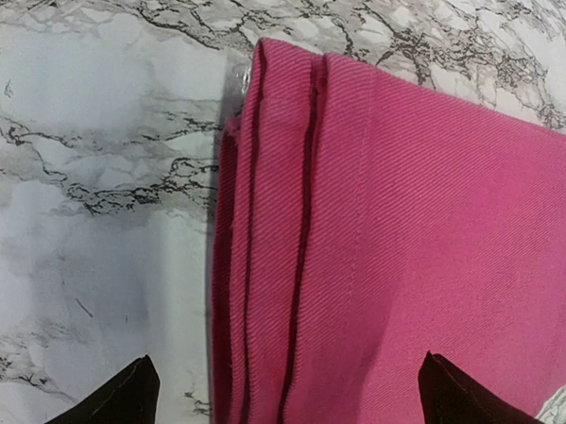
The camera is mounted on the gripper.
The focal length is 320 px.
farther item, point column 453, row 82 vs the pink cloth located at column 403, row 236:
point column 453, row 82
3D distance between the pink cloth located at column 403, row 236 and point column 127, row 207 (centimeters):
10.6
farther from lens, point column 390, row 120 or point column 510, row 28:
point column 510, row 28
Euclidean distance point column 175, row 94 to point column 510, row 28 (centimeters):
23.3
